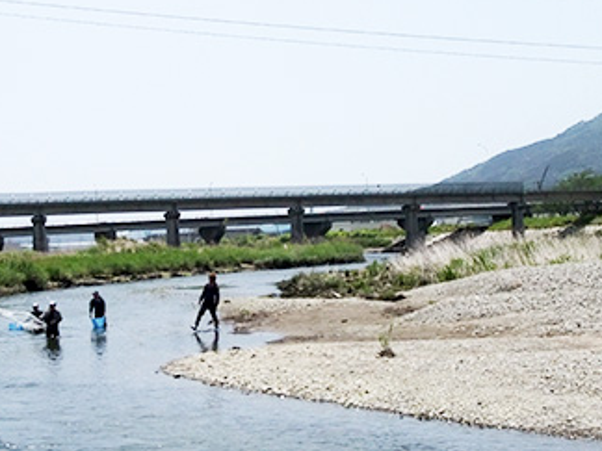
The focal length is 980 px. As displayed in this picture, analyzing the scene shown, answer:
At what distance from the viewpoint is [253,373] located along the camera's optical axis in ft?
81.1

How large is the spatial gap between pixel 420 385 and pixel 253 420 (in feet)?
14.0

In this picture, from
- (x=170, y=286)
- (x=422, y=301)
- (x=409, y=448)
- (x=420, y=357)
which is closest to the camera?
(x=409, y=448)

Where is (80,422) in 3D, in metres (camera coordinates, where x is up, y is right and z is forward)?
(-4.08, -4.55, 19.92)

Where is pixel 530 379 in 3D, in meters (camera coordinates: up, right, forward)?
(-3.31, 4.88, 21.45)

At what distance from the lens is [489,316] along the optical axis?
106 ft

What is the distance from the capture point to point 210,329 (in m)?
38.4

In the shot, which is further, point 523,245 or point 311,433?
point 523,245

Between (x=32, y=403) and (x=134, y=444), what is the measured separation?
233 inches

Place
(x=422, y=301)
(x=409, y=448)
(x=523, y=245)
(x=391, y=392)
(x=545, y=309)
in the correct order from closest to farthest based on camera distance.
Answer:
1. (x=409, y=448)
2. (x=391, y=392)
3. (x=545, y=309)
4. (x=422, y=301)
5. (x=523, y=245)

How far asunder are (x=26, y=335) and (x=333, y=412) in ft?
72.1

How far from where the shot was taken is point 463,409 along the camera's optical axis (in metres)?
19.6

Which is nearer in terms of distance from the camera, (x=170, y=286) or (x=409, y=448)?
(x=409, y=448)

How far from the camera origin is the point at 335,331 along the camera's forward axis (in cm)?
3428

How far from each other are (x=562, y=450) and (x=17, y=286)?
188 ft

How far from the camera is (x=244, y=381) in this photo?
24.0 meters

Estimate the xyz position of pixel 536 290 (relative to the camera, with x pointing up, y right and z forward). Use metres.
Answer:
(-2.30, 8.19, 35.29)

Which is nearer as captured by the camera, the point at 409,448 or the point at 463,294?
the point at 409,448

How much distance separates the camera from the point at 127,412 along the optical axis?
68.3 ft

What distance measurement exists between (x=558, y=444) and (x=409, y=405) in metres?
4.00

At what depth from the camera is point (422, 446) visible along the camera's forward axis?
16904 mm

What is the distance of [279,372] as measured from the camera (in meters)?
24.6

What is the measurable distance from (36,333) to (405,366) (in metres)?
19.7
